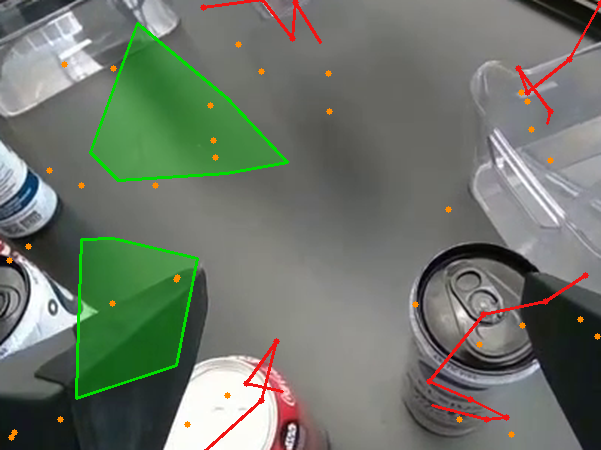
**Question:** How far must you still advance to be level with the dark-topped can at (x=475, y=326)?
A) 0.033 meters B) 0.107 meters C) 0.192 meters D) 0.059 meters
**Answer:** D)

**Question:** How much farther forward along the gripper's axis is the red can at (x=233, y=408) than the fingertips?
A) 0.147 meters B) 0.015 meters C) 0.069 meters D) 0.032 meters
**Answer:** C)

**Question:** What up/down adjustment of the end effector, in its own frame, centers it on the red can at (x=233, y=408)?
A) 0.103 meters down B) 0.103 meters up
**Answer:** A)

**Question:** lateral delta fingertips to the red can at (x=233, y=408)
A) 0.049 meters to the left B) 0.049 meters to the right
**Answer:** A)

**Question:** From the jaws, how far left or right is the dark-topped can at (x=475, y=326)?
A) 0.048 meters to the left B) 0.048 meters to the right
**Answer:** B)

